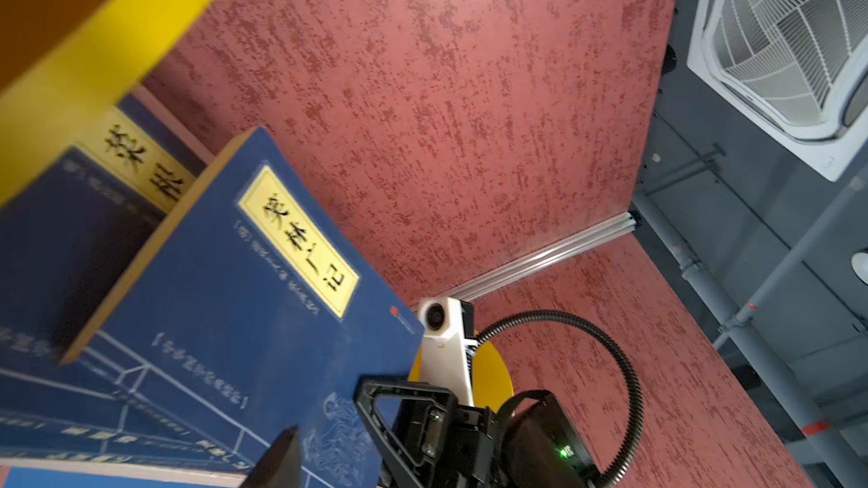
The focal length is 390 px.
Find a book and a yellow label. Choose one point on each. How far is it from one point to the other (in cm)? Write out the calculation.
Book: at (240, 329), depth: about 17.4 cm
Yellow label: at (267, 203), depth: about 20.2 cm
Difference in the image plane: about 5.5 cm
Depth difference = 20.2 - 17.4 = 2.8 cm
Total distance = sqrt(difference in the image plane^2 + depth difference^2) = sqrt(5.5^2 + 2.8^2) = 6.2 cm
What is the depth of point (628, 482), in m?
0.732
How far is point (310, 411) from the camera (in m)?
0.202
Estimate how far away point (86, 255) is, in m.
0.136
